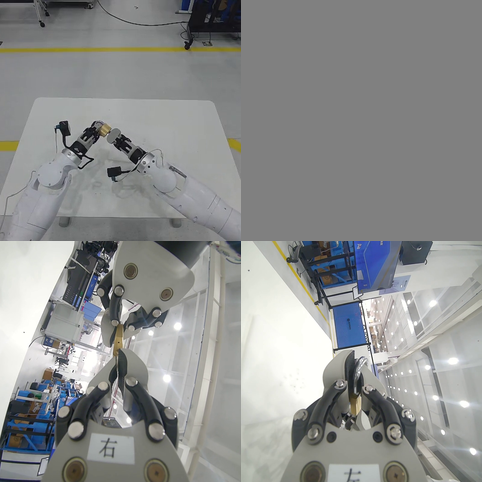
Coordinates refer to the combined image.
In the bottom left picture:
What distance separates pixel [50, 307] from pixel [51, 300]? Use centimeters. approximately 19.5 cm
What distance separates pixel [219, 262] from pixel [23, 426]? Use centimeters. approximately 647.8 cm
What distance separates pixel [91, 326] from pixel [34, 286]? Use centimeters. approximately 287.7 cm
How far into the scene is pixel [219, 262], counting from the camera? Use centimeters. approximately 278.8 cm
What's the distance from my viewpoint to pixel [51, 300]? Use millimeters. approximately 2269 mm
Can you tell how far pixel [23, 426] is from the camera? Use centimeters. approximately 209.7 cm
